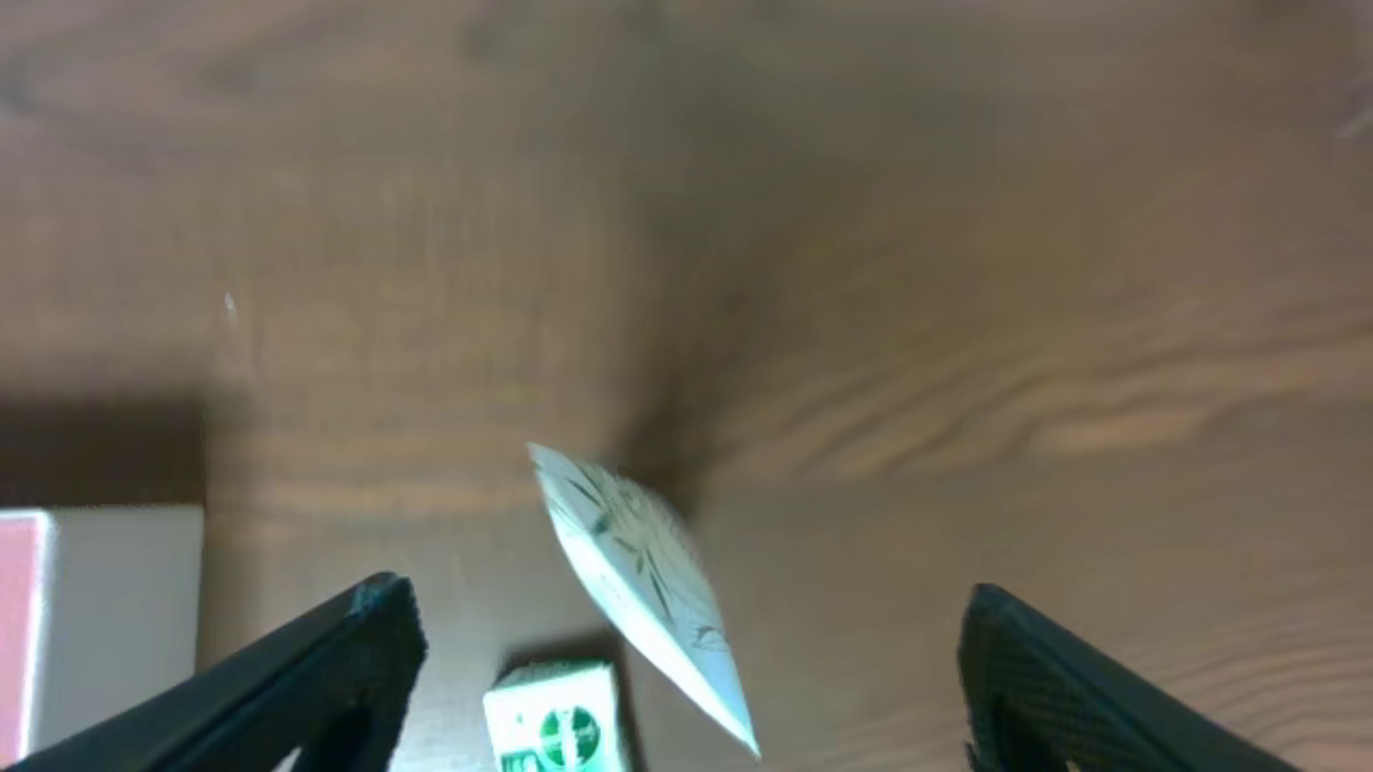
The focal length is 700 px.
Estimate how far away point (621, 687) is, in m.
0.333
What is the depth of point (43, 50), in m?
0.361
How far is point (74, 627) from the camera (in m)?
0.249
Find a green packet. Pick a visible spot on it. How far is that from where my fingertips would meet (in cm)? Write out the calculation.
Where the fingertips would meet: at (678, 638), depth ≈ 9.5 cm
Green packet: at (550, 706), depth ≈ 30.6 cm
Forward = object depth - fingertip depth = 30.6 - 9.5 = 21.1 cm
Right of the fingertips ≈ -5.7 cm
Down from the fingertips ≈ 10.8 cm
Total distance = √(forward² + right² + down²) = √(21.1² + (-5.7)² + 10.8²) = 24.4 cm
